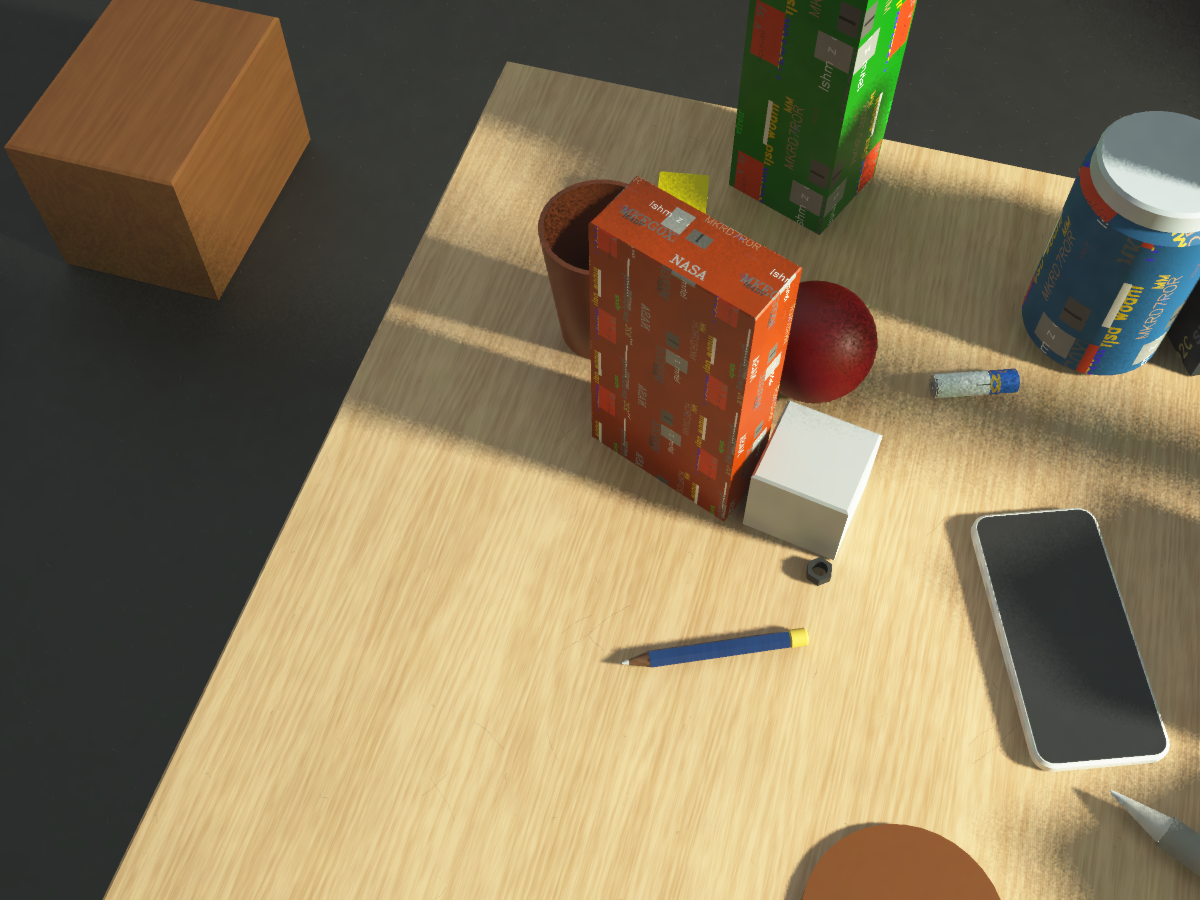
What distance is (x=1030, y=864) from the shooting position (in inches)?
25.16

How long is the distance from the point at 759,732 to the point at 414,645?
0.186 meters

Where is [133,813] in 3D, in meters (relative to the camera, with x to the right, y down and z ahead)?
(-0.552, 0.430, 1.562)

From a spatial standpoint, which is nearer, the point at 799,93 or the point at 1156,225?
the point at 1156,225

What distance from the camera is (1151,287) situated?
2.340 feet

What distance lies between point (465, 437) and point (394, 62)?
1626 millimetres

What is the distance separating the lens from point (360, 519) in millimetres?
741

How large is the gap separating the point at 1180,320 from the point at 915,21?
1.650 m

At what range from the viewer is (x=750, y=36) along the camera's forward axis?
0.765m

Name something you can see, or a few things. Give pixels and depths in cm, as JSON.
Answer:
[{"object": "pencil", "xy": [721, 648], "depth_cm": 68.9}, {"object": "block", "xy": [810, 479], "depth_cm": 69.1}]

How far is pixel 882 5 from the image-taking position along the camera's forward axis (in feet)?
2.340

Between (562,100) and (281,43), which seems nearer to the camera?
(562,100)

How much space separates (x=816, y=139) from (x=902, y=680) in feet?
1.061

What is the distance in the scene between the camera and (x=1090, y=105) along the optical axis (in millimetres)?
2176

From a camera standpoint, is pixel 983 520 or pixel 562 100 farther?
pixel 562 100

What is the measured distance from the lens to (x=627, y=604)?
713 millimetres

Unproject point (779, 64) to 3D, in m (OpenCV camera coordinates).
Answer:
(0.104, -0.224, 0.765)

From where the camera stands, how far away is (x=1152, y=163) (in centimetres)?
68.9
